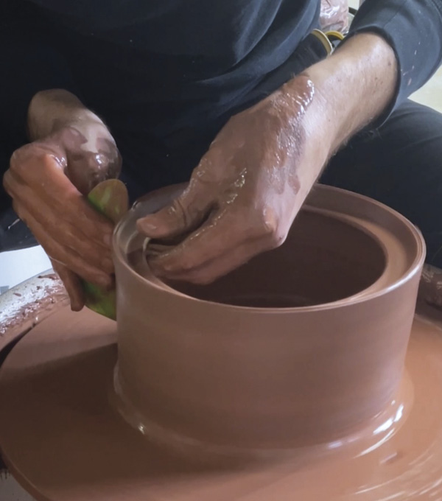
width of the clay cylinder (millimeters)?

~224 millimeters

